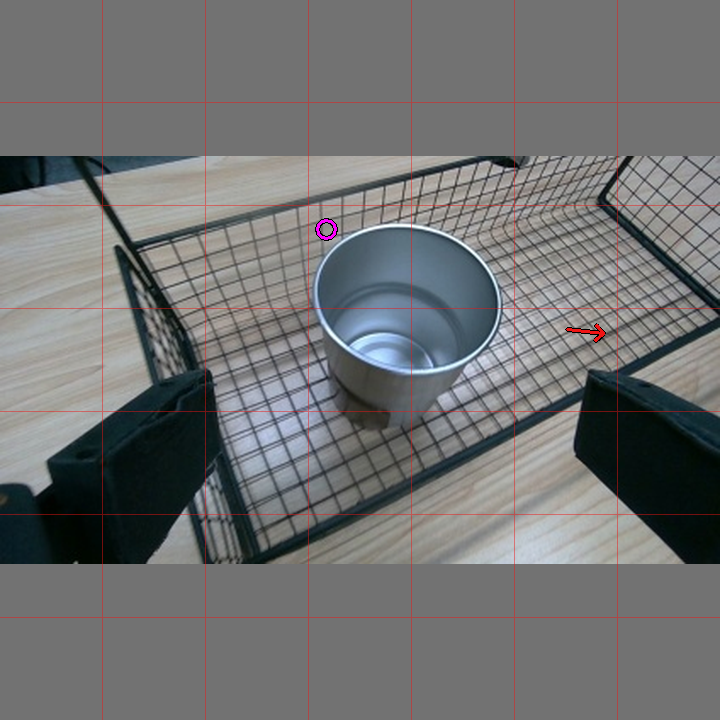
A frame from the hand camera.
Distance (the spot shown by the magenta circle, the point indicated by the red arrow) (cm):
21.5
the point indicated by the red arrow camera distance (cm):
25.6
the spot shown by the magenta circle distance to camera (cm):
28.6
